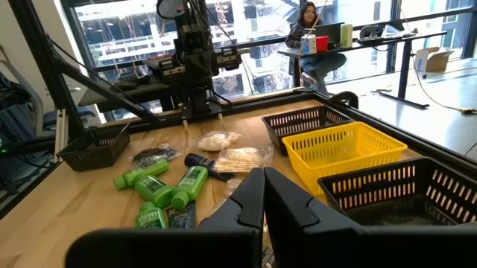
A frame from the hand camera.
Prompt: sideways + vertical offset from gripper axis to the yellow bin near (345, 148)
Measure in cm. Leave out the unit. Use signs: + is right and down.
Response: +17.5, +12.3

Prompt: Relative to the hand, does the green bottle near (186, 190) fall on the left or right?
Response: left

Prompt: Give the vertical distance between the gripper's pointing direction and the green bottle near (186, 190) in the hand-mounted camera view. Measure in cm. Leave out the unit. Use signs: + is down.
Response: +15.1

